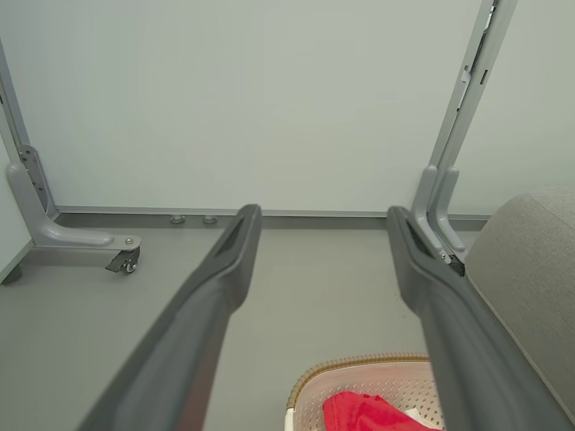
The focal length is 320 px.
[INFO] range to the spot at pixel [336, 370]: 45.2 centimetres
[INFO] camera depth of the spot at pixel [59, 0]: 56.2 centimetres
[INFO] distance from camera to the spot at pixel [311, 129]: 74.8 centimetres
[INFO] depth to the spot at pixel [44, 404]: 53.1 centimetres
